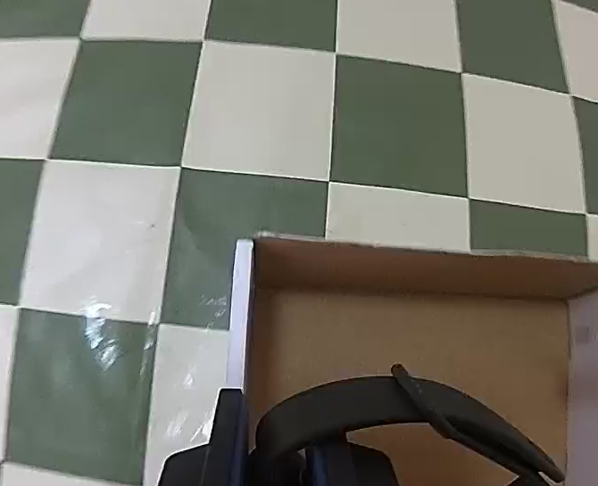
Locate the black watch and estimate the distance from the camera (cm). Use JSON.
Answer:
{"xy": [411, 440], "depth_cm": 24.4}

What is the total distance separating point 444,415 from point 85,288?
0.644 feet

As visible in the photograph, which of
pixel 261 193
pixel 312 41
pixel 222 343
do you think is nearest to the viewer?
pixel 222 343

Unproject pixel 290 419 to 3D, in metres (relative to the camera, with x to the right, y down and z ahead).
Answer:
(-0.001, 0.034, 0.103)

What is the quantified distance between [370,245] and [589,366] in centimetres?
14.0

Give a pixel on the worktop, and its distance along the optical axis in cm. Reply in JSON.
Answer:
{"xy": [108, 155], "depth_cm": 26.8}

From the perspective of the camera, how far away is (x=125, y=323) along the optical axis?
0.248 meters

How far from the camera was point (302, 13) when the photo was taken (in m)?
0.300

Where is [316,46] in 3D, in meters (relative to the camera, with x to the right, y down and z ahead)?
(0.011, -0.111, 0.295)

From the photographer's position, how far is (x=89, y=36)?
0.940ft

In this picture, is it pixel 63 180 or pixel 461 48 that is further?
pixel 461 48

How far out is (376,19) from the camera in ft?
0.996

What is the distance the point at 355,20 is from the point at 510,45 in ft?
0.323

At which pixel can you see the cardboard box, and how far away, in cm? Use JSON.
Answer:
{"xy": [411, 315], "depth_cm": 25.8}

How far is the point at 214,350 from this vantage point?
0.815 ft

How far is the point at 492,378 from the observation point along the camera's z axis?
9.98 inches

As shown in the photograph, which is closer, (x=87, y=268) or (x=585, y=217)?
(x=87, y=268)

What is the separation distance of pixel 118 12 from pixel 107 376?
0.683 feet

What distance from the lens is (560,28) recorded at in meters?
0.317

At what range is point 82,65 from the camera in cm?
28.1
